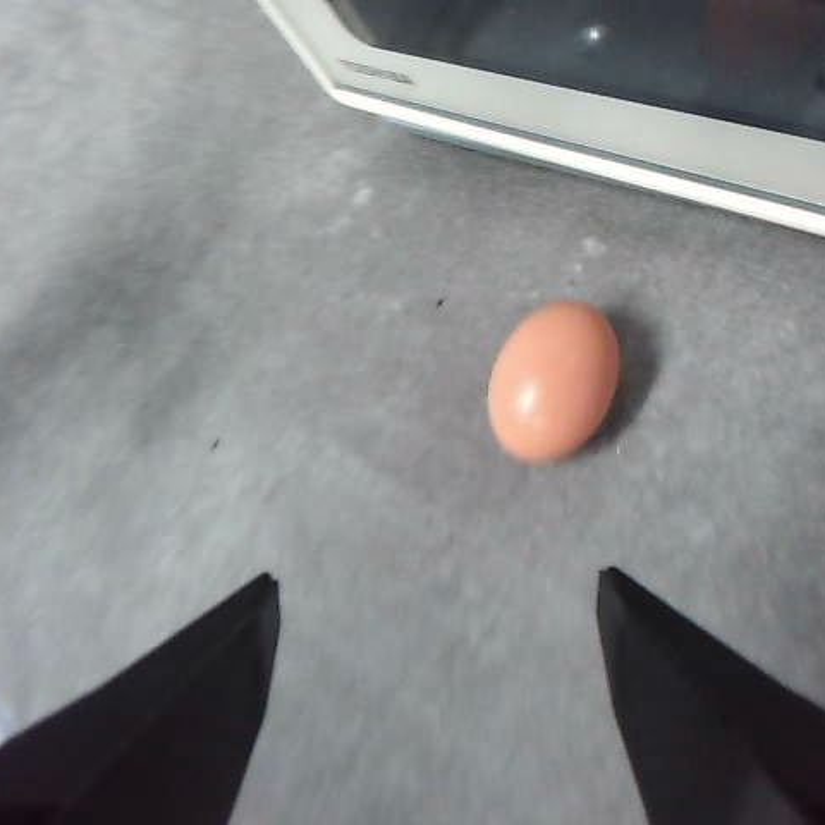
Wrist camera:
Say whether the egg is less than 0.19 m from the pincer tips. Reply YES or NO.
YES

